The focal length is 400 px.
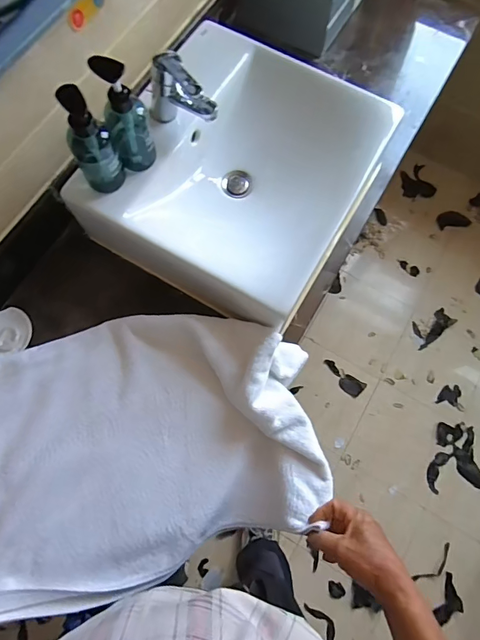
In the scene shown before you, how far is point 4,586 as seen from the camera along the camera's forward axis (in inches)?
24.14

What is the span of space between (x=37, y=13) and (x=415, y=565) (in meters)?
1.59

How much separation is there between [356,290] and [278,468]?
1006 mm

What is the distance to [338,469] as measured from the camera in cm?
132.7

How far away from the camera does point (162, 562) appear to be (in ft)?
2.09

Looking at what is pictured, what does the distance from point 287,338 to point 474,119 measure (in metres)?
1.53

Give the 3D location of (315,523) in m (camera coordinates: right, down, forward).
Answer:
(0.107, 0.289, 0.567)

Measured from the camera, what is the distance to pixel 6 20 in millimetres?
526

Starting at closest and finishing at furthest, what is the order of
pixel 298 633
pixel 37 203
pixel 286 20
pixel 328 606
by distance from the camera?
pixel 298 633 → pixel 37 203 → pixel 286 20 → pixel 328 606

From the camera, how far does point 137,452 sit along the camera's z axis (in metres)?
0.68

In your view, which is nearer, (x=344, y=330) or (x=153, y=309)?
(x=153, y=309)

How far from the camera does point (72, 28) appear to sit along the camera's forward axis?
64.0 cm

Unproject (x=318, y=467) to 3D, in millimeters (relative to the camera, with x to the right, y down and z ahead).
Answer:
(123, 231, 626)

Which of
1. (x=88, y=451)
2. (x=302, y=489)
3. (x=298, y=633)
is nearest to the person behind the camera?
(x=298, y=633)

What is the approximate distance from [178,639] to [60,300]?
643 mm

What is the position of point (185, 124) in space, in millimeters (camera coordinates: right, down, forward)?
(-105, -375, 769)

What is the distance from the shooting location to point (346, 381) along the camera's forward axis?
55.63 inches

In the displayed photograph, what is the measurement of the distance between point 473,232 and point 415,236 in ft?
0.74

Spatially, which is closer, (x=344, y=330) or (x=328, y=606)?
(x=328, y=606)

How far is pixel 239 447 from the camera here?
66.9 cm

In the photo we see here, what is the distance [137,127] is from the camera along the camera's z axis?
65.2 cm

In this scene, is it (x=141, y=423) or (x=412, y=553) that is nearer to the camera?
(x=141, y=423)

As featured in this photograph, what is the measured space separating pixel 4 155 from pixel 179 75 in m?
0.32
